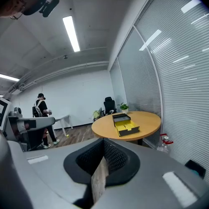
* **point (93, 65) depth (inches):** 100.6
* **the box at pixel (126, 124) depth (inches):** 27.2
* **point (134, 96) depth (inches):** 55.1
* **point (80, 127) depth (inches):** 109.6
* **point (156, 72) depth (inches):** 27.1
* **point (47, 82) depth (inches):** 103.6
